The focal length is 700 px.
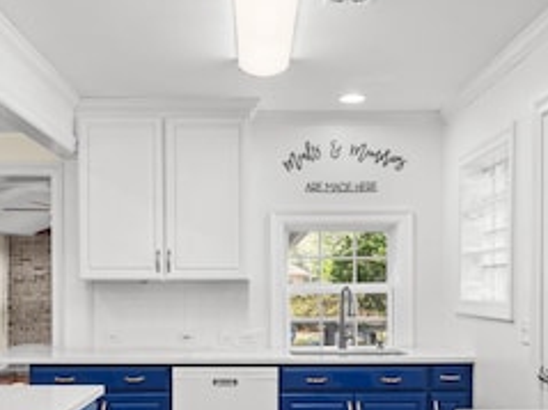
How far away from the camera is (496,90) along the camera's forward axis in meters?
3.89

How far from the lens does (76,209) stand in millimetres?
4613

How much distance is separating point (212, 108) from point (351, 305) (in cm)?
161

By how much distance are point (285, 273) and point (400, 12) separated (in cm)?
205

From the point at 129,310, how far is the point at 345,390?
154cm

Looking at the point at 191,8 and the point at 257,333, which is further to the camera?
the point at 257,333

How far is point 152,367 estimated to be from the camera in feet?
13.1

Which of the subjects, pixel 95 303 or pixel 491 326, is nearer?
pixel 491 326

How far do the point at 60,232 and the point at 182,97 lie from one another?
3.98ft

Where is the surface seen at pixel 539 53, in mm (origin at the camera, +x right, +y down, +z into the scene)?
(1183, -661, 3324)

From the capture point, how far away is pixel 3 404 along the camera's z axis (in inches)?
89.9

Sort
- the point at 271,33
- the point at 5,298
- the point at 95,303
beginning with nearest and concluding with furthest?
the point at 271,33 < the point at 95,303 < the point at 5,298

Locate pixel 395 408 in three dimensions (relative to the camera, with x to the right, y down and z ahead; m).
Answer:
(0.69, 1.18, 3.97)

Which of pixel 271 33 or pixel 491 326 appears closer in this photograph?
pixel 271 33

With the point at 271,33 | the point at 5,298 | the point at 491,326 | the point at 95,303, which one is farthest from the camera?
the point at 5,298

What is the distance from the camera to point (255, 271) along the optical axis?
4627 mm

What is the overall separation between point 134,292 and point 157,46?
1.80 metres

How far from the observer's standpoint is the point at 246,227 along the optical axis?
14.3ft

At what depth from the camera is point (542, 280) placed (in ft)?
10.6

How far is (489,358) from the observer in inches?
151

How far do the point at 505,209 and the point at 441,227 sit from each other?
0.94 m

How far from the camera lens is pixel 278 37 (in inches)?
119

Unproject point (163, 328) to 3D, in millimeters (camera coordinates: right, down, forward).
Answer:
(-737, 829, 4578)
